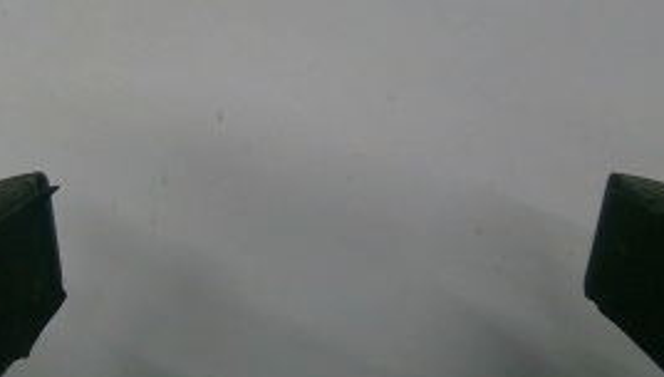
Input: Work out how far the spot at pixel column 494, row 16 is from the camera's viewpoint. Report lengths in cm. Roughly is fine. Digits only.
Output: 16
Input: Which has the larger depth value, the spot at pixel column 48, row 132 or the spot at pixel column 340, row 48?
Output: spot at pixel column 340, row 48
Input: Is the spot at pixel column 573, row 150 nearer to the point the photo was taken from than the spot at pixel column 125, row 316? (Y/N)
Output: N.
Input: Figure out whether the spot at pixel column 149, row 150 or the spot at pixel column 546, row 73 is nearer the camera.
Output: spot at pixel column 149, row 150
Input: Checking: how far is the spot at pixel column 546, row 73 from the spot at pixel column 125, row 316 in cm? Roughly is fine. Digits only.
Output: 12
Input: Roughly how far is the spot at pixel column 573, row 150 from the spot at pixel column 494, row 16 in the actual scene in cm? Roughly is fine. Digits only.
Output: 5
